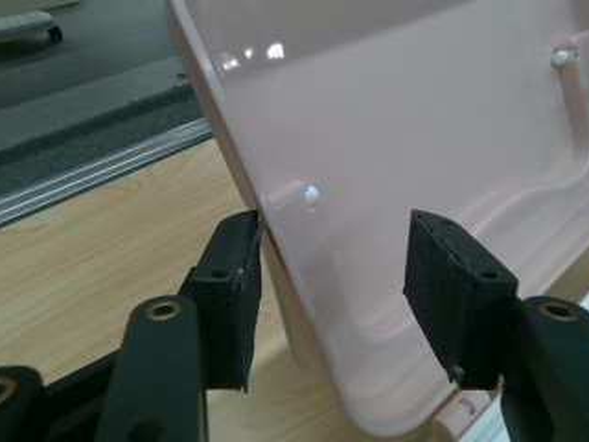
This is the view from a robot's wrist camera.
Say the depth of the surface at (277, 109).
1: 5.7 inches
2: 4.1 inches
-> 1
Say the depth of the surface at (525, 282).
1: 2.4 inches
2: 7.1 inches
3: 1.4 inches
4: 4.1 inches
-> 2
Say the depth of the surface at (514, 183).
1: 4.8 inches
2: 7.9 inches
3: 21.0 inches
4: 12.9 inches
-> 2
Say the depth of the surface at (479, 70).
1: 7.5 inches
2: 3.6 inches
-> 1
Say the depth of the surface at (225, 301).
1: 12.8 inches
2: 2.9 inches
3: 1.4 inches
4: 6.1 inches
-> 2
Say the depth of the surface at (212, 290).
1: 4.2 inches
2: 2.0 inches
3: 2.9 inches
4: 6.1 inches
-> 3
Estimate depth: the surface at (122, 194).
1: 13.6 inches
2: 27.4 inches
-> 1
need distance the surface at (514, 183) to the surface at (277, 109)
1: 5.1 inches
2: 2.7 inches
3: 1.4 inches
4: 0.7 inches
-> 1
